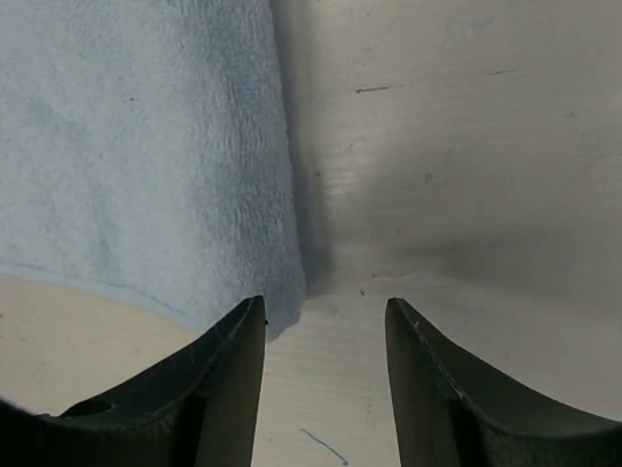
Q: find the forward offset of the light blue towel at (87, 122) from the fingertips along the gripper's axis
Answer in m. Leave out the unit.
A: 0.077
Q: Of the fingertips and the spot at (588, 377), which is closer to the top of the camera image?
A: the fingertips
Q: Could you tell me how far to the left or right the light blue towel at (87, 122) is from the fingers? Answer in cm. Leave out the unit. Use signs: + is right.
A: -8.8
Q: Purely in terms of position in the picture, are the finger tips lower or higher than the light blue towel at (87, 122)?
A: lower
